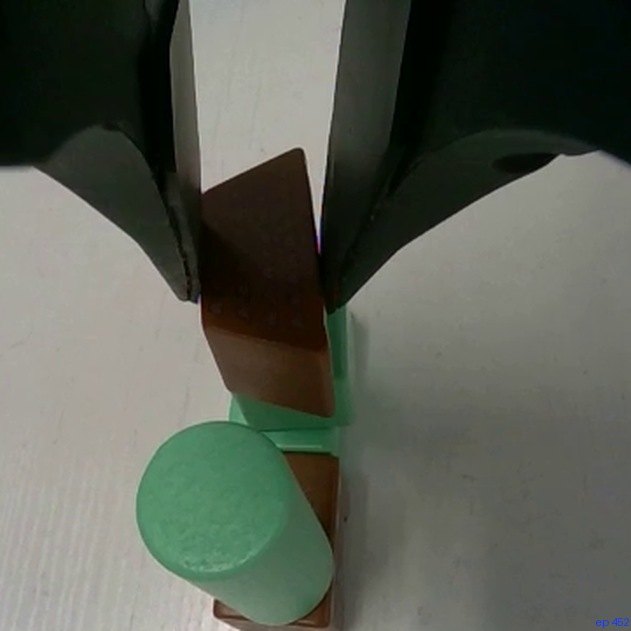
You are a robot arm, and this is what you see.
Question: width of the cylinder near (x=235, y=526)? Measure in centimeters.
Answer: Maybe 2.8 cm.

